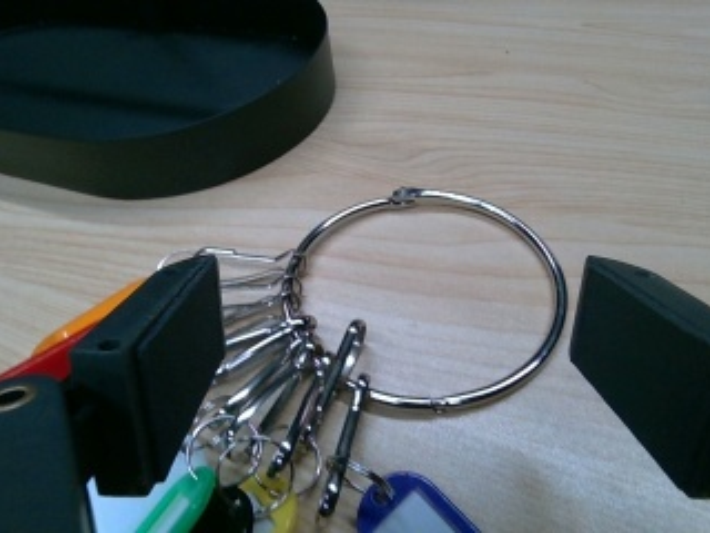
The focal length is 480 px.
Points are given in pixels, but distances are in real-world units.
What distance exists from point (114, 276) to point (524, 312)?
143mm

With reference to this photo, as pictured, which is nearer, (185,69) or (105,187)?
(105,187)

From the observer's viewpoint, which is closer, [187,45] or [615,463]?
[615,463]

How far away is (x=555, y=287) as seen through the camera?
152 millimetres

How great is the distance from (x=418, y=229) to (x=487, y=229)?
2.4 cm

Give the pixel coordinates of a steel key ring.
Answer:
[444, 300]

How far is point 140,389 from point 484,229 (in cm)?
13.5

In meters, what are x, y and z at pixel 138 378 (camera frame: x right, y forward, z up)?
(-0.028, 0.063, -0.015)

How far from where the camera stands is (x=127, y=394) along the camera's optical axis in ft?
0.200

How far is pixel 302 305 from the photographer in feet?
0.519

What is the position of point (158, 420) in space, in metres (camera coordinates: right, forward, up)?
(-0.027, 0.067, -0.021)

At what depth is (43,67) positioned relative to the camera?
0.982ft

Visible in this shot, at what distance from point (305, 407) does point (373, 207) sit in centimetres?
8.5

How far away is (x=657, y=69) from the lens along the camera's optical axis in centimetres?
22.9

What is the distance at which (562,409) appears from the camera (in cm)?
12.7

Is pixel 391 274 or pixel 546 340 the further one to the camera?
pixel 391 274

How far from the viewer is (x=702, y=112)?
203 mm

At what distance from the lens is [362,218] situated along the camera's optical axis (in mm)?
182
